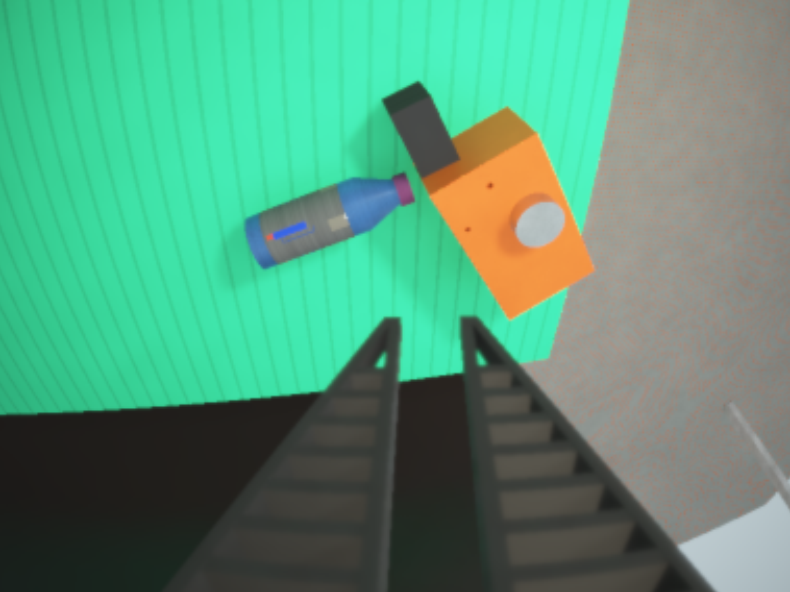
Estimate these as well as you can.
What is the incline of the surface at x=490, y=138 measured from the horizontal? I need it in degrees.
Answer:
90
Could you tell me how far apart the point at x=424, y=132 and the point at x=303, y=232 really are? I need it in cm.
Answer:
13.7
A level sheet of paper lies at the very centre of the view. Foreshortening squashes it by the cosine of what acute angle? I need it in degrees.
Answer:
40
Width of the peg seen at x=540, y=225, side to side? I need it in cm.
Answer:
4.8
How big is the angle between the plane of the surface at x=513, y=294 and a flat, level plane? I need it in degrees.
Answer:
0
